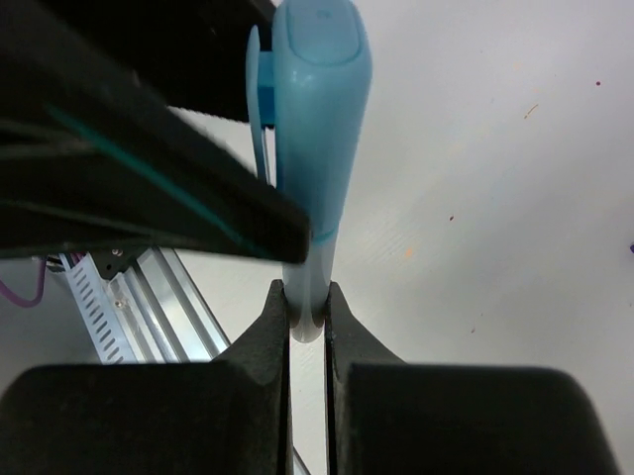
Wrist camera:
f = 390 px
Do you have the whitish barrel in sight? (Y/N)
Y.
